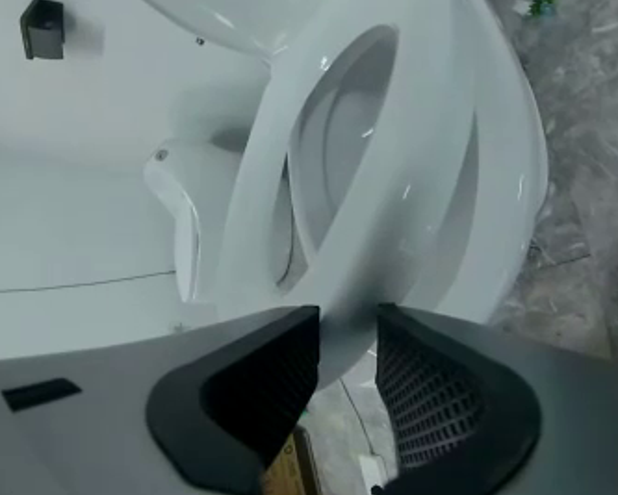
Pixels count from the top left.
The range from the camera to the point at column 232, row 186 is 105.5 centimeters.
The point at column 563, row 156 sits 36.0 centimeters from the camera.
Judging by eye, the point at column 130, row 273 is 151.2 centimeters from the camera.
Measured from the camera, the point at column 578, row 295 is 36.4 centimeters away.
